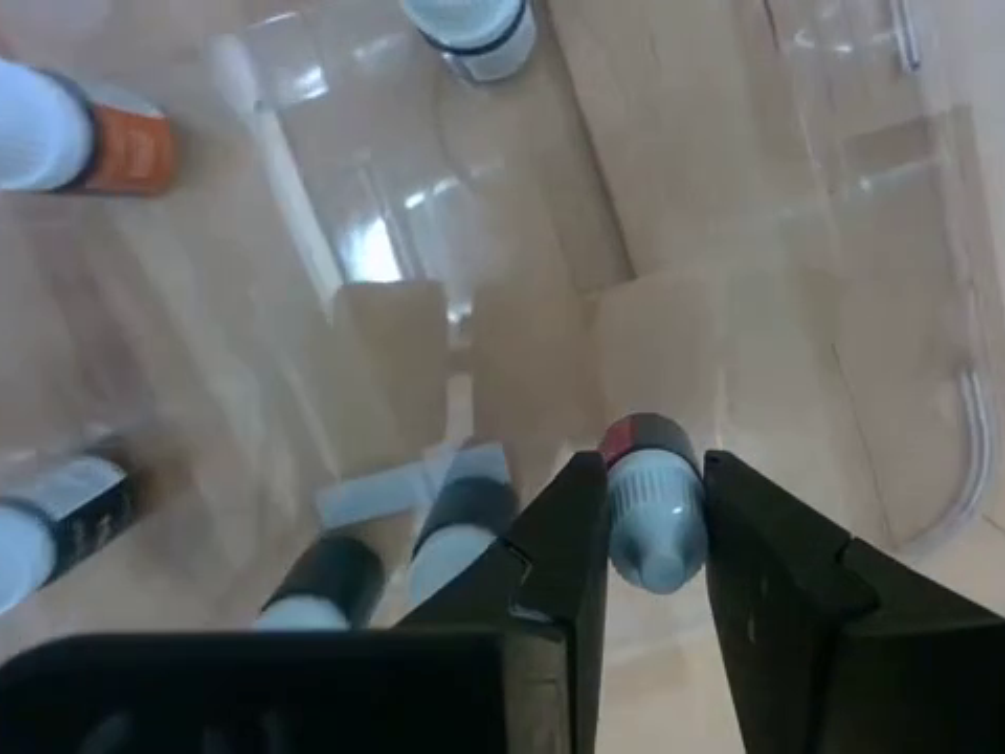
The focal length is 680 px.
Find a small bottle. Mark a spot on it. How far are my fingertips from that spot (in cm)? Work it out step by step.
Where the fingertips would meet: at (667, 488), depth ~ 10.9 cm
Small bottle: at (40, 132), depth ~ 9.2 cm
Forward = object depth - fingertip depth = 9.2 - 10.9 = -1.7 cm
Right of the fingertips ~ -8.7 cm
Down from the fingertips ~ -5.1 cm
Total distance = sqrt(forward**2 + right**2 + down**2) = sqrt((-1.7)**2 + (-8.7)**2 + (-5.1)**2) = 10.2 cm
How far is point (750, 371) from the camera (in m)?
0.145
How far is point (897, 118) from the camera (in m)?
0.134
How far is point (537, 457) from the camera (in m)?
0.147
